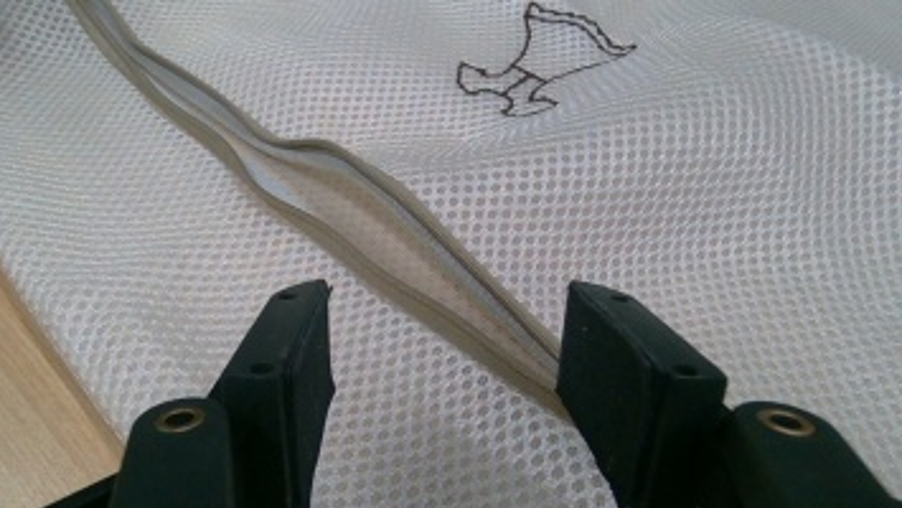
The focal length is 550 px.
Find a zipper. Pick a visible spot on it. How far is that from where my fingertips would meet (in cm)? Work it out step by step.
Where the fingertips would meet: pixel (441, 346), depth ~ 11.2 cm
Zipper: pixel (445, 306), depth ~ 15.0 cm
Ahead = object depth - fingertip depth = 15.0 - 11.2 = 3.8 cm
Right of the fingertips ~ 0.4 cm
Down from the fingertips ~ -0.8 cm
Total distance = sqrt(ahead**2 + right**2 + down**2) = sqrt(3.8**2 + 0.4**2 + (-0.8)**2) = 3.9 cm
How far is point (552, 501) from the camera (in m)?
0.127
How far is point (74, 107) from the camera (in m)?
0.198
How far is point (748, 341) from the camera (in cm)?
15.2
